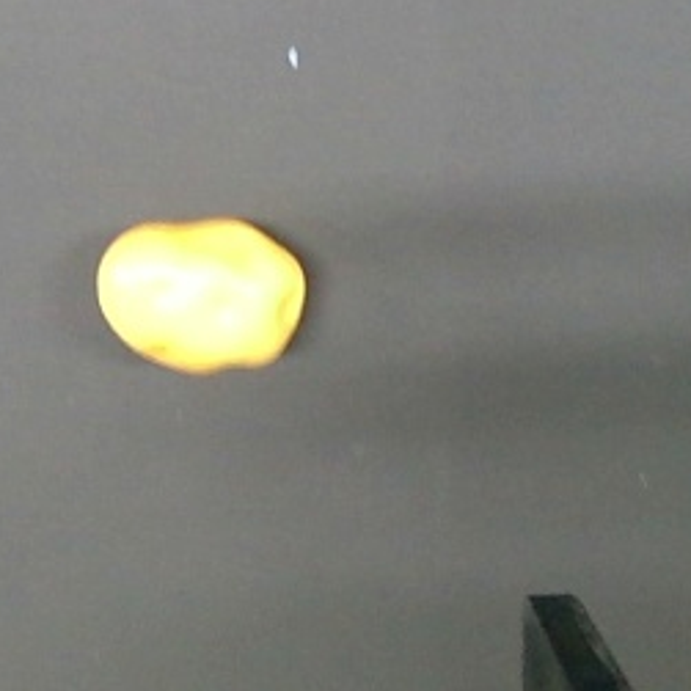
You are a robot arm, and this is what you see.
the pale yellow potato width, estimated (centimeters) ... 9
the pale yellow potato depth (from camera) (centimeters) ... 46
